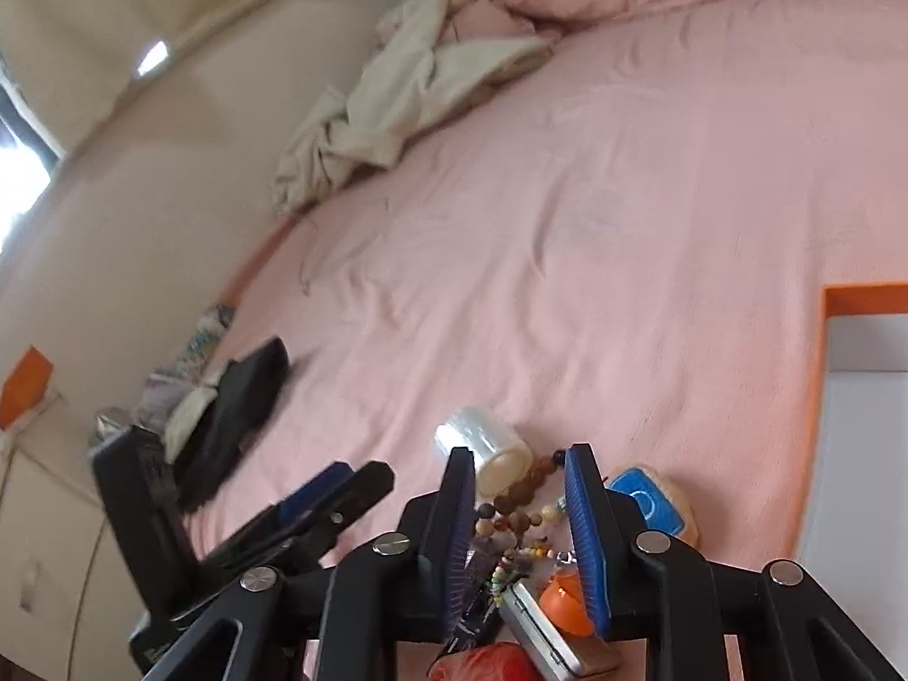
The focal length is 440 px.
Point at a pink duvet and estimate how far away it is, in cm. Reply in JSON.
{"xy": [604, 257], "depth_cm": 33.7}
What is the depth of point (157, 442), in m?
0.187
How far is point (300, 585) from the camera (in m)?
0.066
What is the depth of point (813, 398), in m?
0.187
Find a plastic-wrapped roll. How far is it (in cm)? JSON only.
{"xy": [500, 454], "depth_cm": 23.4}
